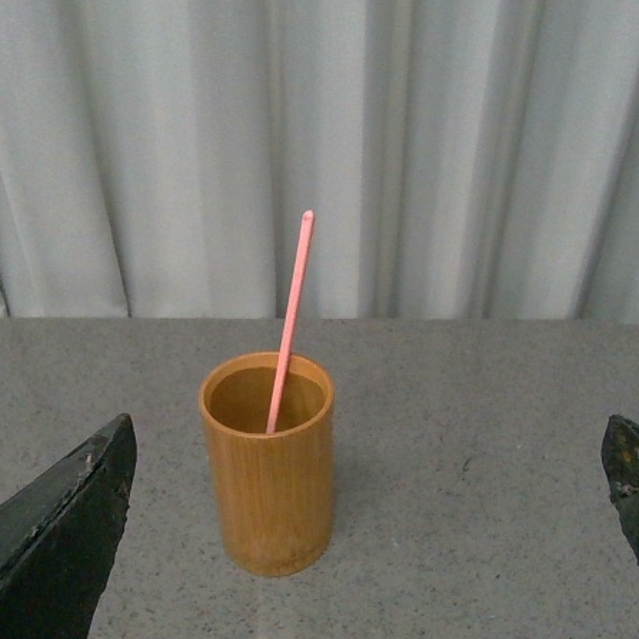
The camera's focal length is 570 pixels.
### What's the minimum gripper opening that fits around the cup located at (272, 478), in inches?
3.0 in

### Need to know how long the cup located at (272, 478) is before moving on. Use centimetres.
14.7 cm

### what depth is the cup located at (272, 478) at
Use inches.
13.0 in

